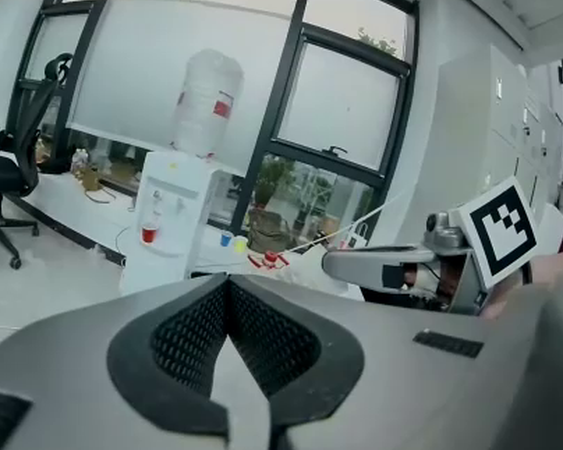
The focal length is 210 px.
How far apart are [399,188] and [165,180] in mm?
1440

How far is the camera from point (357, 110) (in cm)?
137.0

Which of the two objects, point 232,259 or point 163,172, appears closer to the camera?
point 163,172

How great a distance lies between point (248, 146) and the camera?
1339mm

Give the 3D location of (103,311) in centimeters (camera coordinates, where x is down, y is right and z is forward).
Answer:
(3.8, -6.6, 6.4)

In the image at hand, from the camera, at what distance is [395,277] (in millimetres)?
188

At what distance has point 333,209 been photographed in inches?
64.07

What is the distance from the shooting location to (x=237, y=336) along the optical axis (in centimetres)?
10.9

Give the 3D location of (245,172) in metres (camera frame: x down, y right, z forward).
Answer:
(-0.351, -0.230, 1.363)

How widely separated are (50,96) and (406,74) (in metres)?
2.293

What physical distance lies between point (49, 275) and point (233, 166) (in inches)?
53.19

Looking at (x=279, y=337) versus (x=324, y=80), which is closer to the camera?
(x=279, y=337)

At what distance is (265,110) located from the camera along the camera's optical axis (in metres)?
1.240

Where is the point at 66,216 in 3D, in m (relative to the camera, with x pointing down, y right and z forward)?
(0.026, -1.477, 1.004)

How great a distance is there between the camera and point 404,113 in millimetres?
1359

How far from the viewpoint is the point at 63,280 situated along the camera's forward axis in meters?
0.799

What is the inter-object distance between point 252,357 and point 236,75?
95.8cm

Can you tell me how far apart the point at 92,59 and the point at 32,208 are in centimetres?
137.6

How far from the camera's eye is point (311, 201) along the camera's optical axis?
157.3 cm

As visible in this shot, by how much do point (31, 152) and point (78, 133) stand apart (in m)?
0.737

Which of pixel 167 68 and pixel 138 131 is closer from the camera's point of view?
pixel 167 68
